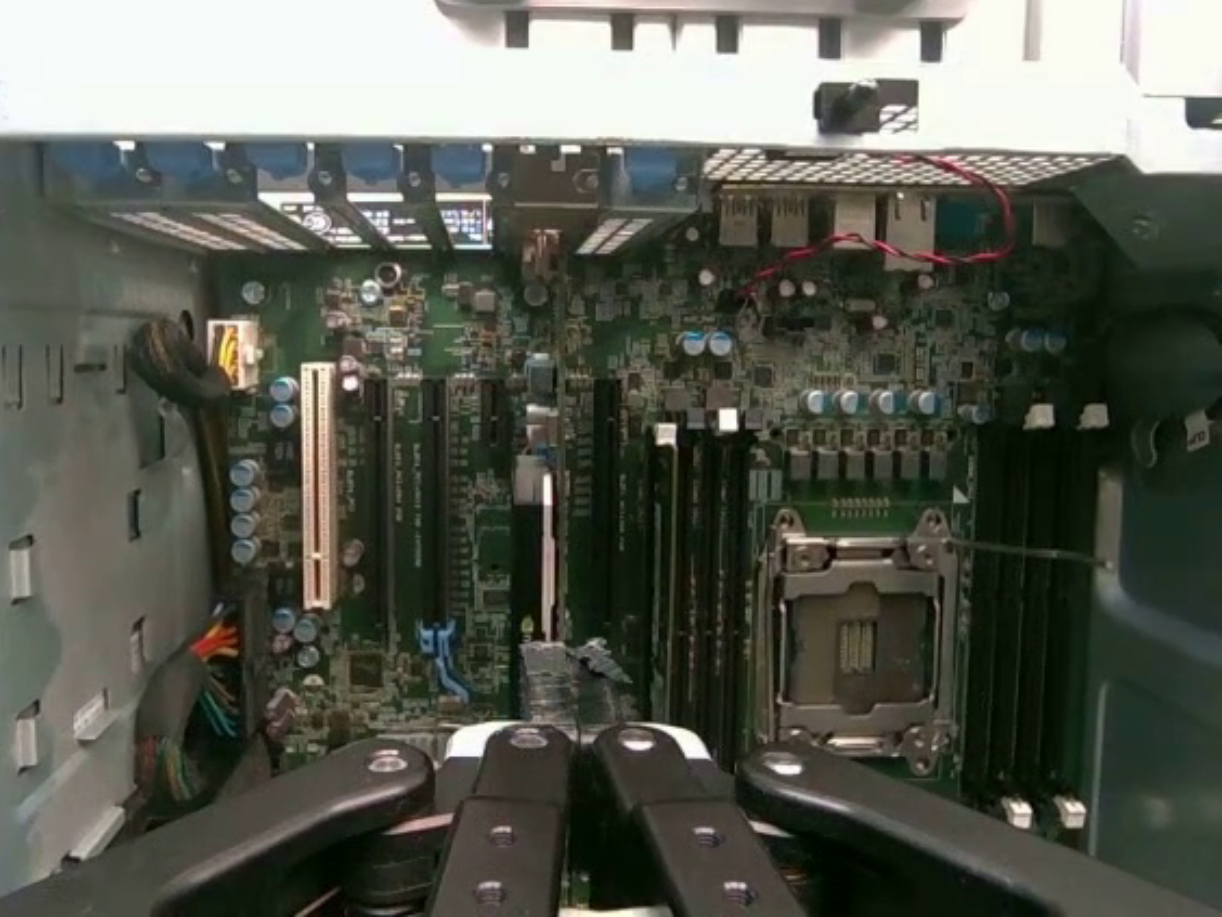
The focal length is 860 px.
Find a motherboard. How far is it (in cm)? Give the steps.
Pixel: (690, 460)
Endpoints: (233, 467), (1006, 498)
Apparent size = sqrt((1006 - 233)^2 + (498 - 467)^2) = 774 px
Physical size: about 28.3 cm
Distance = focal length * physical size / apparent size = 860 * 28.3 / 774 = 31.4 cm
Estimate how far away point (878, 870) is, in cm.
9.2
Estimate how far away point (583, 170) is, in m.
0.19
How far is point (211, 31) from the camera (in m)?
0.31
